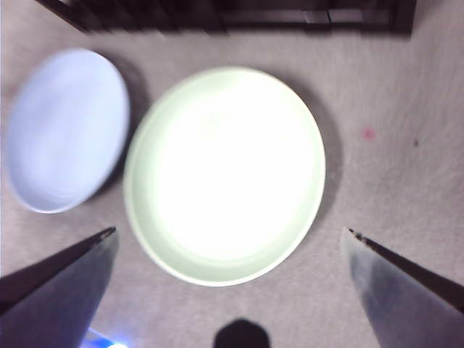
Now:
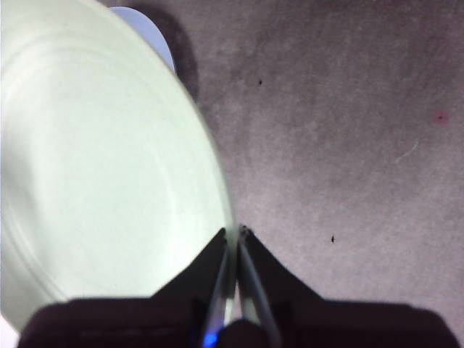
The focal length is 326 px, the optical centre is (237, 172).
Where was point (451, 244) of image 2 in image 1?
hidden
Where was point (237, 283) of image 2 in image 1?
on the gripper
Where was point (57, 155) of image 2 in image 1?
out of view
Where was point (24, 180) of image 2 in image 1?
out of view
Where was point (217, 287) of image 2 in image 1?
on the gripper
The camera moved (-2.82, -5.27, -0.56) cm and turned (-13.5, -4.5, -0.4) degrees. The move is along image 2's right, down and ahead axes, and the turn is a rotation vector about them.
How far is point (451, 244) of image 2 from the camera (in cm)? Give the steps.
Same point in image 1: hidden, so can't triangulate
Estimated depth ≈ 26.0 cm
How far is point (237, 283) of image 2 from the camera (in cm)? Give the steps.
Same point in image 1: it moves with the camera, so can't triangulate
Estimated depth ≈ 11.7 cm
